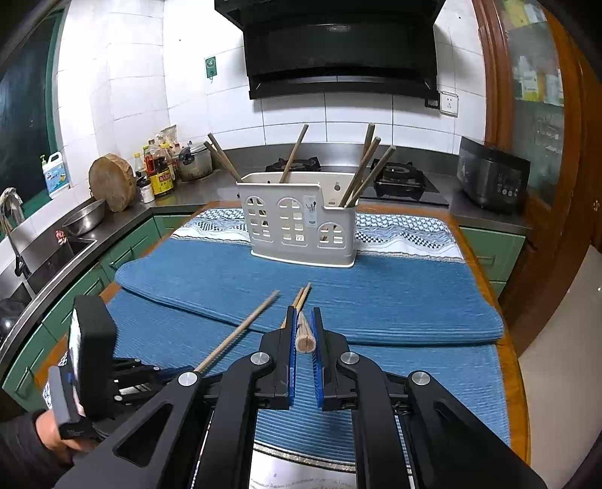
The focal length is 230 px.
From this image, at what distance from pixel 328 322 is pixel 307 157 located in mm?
996

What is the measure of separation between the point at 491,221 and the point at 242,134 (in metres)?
1.224

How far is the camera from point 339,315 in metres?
0.296

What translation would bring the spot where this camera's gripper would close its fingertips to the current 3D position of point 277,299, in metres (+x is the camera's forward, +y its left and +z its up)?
(0.202, 0.033, -0.027)

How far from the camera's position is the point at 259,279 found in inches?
14.73

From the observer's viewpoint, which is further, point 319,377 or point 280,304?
point 280,304

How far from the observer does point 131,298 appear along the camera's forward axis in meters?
0.358

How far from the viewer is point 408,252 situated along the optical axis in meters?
0.399

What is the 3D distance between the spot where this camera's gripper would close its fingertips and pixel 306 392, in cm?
14.3

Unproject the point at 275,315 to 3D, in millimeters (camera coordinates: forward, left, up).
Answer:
(308, 33, -81)

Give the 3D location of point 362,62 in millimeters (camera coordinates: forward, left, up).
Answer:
(712, -268, 835)

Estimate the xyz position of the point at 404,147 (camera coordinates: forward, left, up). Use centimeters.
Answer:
(94.6, -50.4, 52.2)

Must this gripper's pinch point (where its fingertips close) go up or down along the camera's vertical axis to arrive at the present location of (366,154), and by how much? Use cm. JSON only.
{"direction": "up", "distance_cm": 15.2}

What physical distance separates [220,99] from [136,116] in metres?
0.501

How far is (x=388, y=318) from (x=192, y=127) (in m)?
1.429

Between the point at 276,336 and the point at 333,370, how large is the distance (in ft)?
0.102

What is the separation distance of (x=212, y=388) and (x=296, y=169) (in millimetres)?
902

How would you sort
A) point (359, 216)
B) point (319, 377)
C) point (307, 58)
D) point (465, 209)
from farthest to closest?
point (307, 58), point (465, 209), point (359, 216), point (319, 377)

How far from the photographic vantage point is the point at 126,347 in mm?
266

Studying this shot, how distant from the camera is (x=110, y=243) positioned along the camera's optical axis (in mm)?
672

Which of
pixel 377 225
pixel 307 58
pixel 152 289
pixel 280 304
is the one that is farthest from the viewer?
pixel 307 58

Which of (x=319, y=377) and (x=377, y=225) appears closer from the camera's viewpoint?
(x=319, y=377)

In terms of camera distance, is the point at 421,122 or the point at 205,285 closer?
the point at 205,285

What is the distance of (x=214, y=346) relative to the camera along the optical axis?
0.907ft

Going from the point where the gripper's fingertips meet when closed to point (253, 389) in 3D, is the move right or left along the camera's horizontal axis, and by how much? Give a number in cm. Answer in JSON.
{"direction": "left", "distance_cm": 1.7}

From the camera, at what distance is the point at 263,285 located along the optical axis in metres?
0.362

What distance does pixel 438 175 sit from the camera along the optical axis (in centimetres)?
93.3
